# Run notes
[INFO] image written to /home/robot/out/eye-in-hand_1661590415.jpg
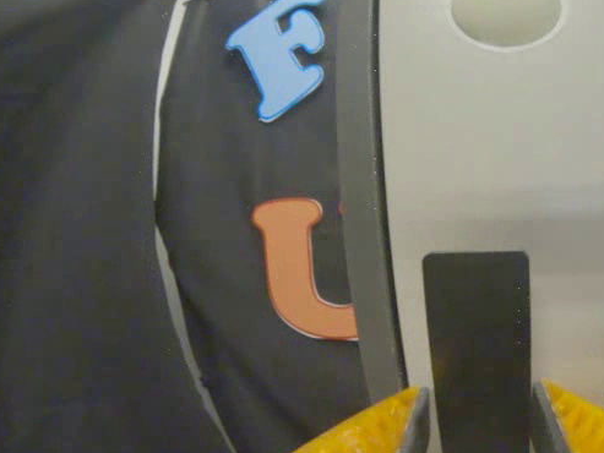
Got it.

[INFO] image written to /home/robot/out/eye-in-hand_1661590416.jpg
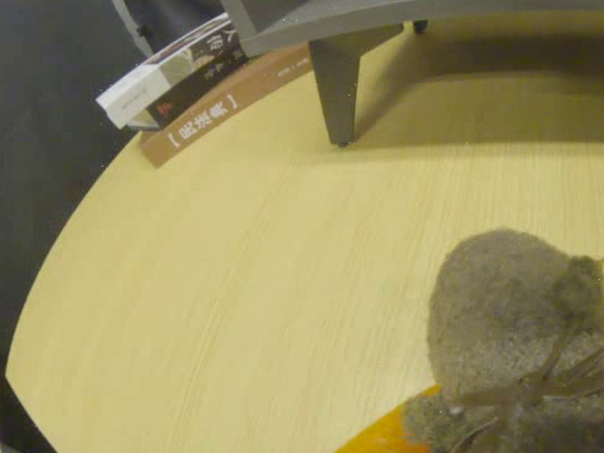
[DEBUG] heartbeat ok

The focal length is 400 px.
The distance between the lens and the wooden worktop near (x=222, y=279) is 283 mm.
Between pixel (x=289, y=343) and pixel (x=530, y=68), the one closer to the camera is pixel (x=289, y=343).
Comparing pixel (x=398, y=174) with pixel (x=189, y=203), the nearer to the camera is pixel (x=398, y=174).
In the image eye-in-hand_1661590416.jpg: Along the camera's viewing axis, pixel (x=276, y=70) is 482 mm out.
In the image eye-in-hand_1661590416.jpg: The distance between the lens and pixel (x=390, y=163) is 290 mm.
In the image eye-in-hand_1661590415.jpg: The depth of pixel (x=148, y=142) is 914 mm.
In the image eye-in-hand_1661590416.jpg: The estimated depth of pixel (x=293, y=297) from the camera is 240 mm.
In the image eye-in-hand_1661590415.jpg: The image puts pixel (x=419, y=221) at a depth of 163 mm.
